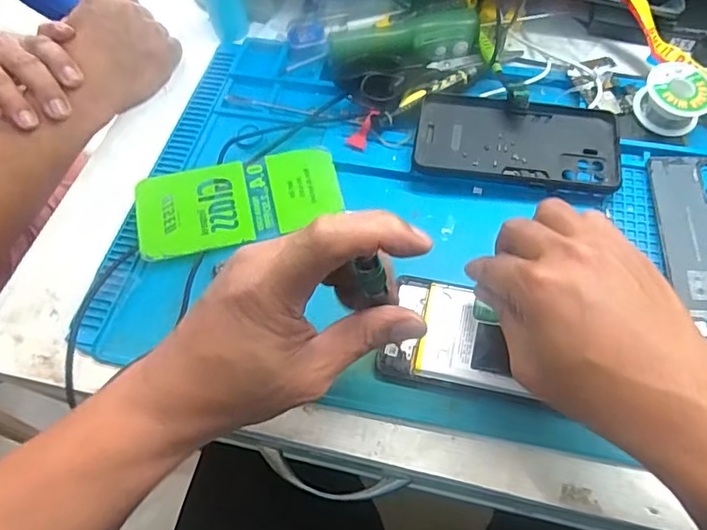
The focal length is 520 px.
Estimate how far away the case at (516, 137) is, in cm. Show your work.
Edge pixels: (416, 131), (620, 154)
Physical span across the view ~ 16.8 cm
Span in pixels = sqrt((620 - 416)**2 + (154 - 131)**2) = 205 px
Depth = focal length * physical span / span in pixels = 520 * 16.8 / 205 = 42.6 cm
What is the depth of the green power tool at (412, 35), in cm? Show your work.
Edge pixels: (327, 54), (478, 28)
Physical span across the view ~ 13.7 cm
Span in pixels = sqrt((478 - 327)**2 + (54 - 28)**2) = 153 px
Depth = focal length * physical span / span in pixels = 520 * 13.7 / 153 = 46.6 cm
